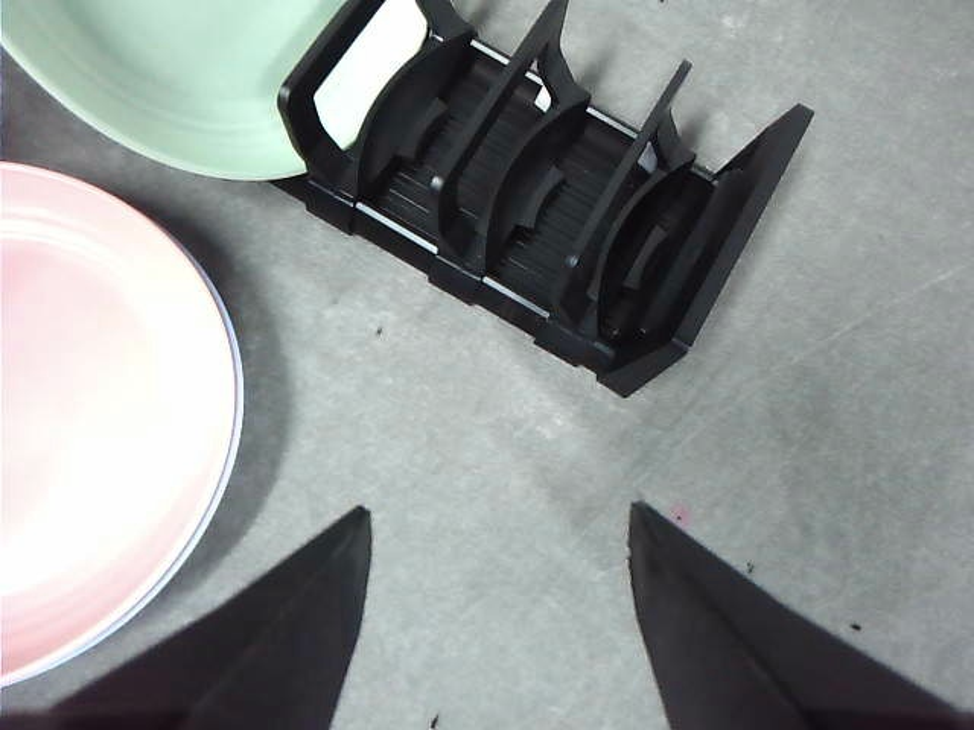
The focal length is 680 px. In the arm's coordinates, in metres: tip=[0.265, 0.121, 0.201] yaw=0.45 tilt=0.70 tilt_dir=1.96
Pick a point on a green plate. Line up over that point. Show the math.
Green plate: at (177, 79)
Going straight down, the gripper lands at: (472, 568)
Error right in the image ≈ -0.124 m
Error up in the image ≈ 0.182 m
Image right, in the arm's axes = (cos(yaw), sin(yaw)) = (cos(0.45), sin(0.45)) = (0.900, 0.435)
Image up, in the arm's axes = (-sin(yaw), cos(yaw)) = (-0.435, 0.900)
Move = error right × image right + error up × image up = -0.124 × (0.900, 0.435) + 0.182 × (-0.435, 0.900) = (-0.191, 0.110) m
Goal = tip + move = (0.265, 0.121) + (-0.191, 0.110) = (0.074, 0.231) m
Distance to move = √((-0.191)² + 0.110²) = 0.220 m
Lined up already (within 0.02 m)? 0.220 ≥ 0.02, so no
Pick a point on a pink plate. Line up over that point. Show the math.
Pink plate: at (124, 402)
Going straight down, the gripper lands at: (472, 568)
Error right in the image ≈ -0.147 m
Error up in the image ≈ 0.064 m
Image right, in the arm's axes = (cos(yaw), sin(yaw)) = (cos(0.45), sin(0.45)) = (0.900, 0.435)
Image up, in the arm's axes = (-sin(yaw), cos(yaw)) = (-0.435, 0.900)
Move = error right × image right + error up × image up = -0.147 × (0.900, 0.435) + 0.064 × (-0.435, 0.900) = (-0.160, -0.006) m
Goal = tip + move = (0.265, 0.121) + (-0.160, -0.006) = (0.105, 0.115) m
Distance to move = √((-0.160)² + (-0.006)²) = 0.160 m
Lined up already (within 0.02 m)? 0.160 ≥ 0.02, so no
